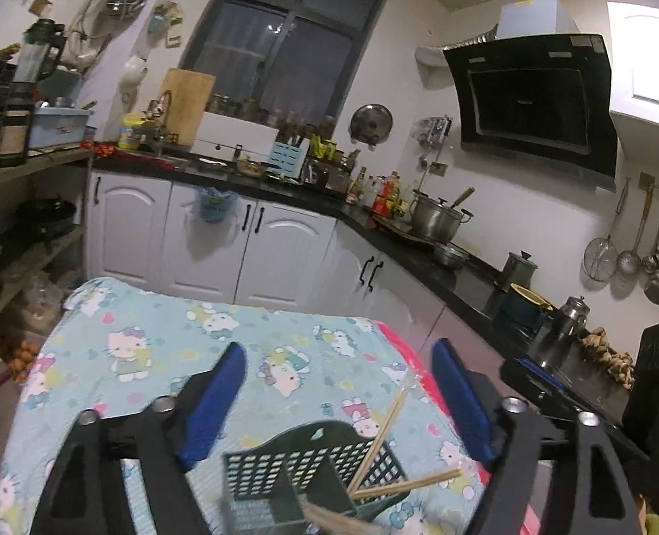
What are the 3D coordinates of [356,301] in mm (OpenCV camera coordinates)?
(111, 141, 1186)

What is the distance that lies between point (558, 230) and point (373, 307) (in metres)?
0.841

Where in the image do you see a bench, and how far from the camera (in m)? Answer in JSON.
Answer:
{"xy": [147, 352], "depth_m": 0.408}

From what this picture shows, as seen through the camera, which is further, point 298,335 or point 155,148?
point 155,148

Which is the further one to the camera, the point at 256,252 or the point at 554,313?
the point at 256,252

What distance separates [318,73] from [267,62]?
36.3 centimetres

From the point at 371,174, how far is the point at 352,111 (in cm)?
47.1

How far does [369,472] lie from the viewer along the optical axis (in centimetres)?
26.9

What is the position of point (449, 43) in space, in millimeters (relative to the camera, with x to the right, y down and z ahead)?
(913, -1748, 1599)

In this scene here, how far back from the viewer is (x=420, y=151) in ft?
5.864

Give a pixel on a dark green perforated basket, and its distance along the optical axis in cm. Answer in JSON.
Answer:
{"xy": [307, 474], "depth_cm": 25.9}

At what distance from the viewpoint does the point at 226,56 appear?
58.34 inches

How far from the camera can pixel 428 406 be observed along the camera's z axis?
512mm

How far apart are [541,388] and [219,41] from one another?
2.246 m

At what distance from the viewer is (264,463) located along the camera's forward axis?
8.94 inches

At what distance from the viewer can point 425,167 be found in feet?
5.665

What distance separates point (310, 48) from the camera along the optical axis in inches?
62.64

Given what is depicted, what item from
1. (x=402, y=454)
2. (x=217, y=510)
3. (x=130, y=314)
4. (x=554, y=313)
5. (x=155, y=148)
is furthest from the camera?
(x=155, y=148)

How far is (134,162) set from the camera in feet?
3.299
